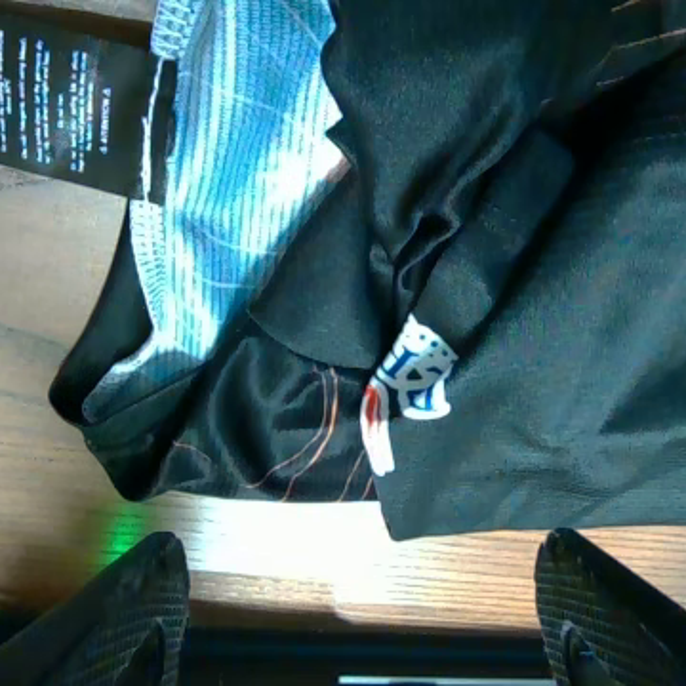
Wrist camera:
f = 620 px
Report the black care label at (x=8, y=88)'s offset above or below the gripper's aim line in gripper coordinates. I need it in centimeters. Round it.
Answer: 6 up
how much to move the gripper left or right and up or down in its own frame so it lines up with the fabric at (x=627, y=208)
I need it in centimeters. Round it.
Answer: 6 to the right / 4 up
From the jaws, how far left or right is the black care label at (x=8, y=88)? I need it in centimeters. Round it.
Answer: 7 to the left
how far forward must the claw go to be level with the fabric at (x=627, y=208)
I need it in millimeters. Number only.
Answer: 68
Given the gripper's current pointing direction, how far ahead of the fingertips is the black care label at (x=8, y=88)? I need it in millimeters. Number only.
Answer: 62
